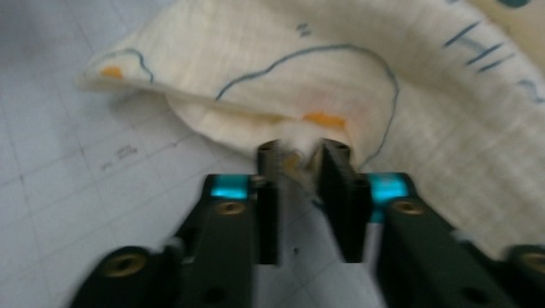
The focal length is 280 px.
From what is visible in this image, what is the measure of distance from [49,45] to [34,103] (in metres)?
0.045

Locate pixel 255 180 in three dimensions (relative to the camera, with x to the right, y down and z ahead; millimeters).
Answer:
(-5, 7, 75)

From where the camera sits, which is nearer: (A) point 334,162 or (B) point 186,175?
(A) point 334,162

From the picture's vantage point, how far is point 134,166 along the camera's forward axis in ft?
0.389

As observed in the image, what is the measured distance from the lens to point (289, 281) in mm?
96

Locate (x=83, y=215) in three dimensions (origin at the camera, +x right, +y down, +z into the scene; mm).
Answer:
(-73, 24, 106)

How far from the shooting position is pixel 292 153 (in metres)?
0.093

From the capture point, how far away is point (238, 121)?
0.345ft

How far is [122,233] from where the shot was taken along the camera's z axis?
10.3 cm

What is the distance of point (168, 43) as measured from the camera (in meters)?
0.103

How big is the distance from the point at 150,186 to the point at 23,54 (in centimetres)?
11.9

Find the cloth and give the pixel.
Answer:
[387, 77]

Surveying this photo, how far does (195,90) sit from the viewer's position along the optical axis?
0.334 ft

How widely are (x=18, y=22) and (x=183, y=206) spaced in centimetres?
16.6

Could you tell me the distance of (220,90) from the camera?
10.1 cm

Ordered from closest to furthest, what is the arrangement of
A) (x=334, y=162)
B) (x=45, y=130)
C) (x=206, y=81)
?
(x=334, y=162)
(x=206, y=81)
(x=45, y=130)

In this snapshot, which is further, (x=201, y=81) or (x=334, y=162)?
(x=201, y=81)

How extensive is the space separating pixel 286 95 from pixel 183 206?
5.8 centimetres
